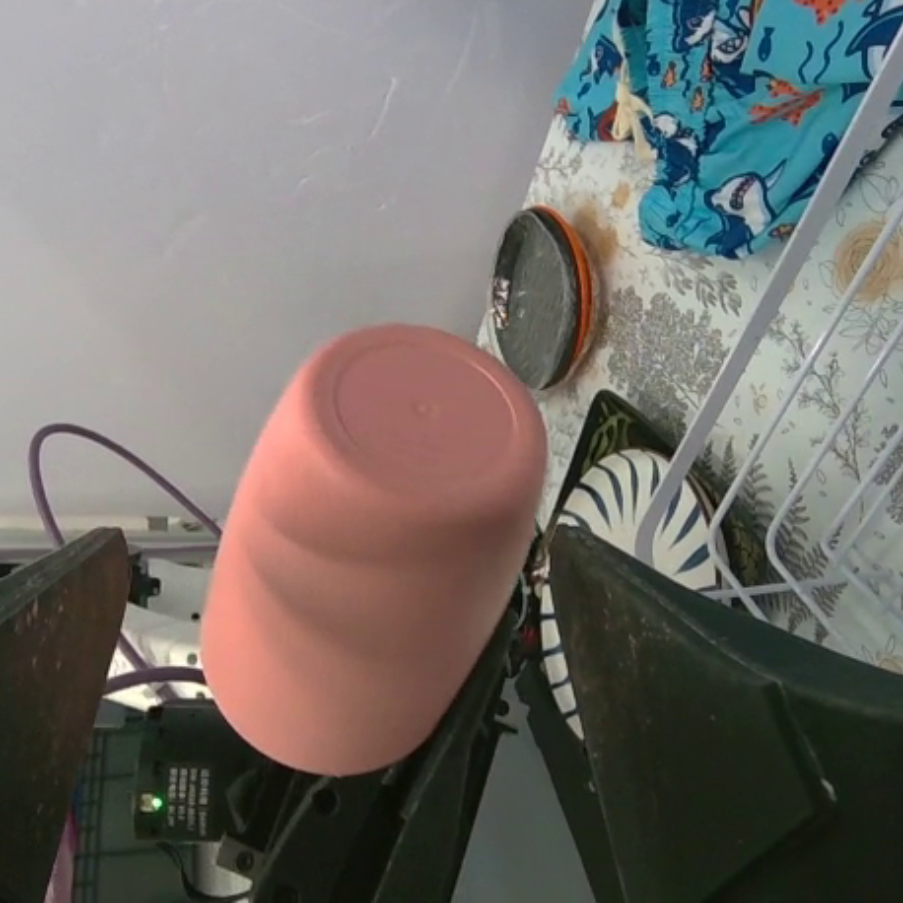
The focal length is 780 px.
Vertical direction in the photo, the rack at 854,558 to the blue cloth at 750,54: up.
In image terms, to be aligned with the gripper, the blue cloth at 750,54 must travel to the left.
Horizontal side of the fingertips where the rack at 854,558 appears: right
